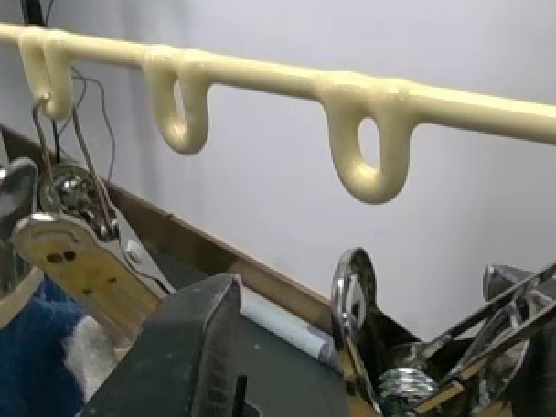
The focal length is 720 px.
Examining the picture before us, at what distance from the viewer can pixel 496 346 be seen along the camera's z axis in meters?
0.08

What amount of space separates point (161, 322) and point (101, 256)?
2.52 inches

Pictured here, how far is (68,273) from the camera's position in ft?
0.48

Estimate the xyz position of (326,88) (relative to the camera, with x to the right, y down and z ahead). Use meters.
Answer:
(0.006, -0.015, 0.091)

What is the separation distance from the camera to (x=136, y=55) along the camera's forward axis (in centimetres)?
11.2

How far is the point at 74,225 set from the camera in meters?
0.14

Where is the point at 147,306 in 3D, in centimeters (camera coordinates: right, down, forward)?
(-2.8, 2.1, 15.4)

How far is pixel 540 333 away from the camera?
8.2 centimetres

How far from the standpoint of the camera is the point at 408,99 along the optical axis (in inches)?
3.33

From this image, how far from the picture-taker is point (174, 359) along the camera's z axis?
77 millimetres

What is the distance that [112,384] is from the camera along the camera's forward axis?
75 mm

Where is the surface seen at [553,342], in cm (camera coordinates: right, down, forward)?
(3.1, 1.5, 7.9)

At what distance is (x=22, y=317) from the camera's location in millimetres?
189

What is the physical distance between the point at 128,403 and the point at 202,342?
0.01 metres
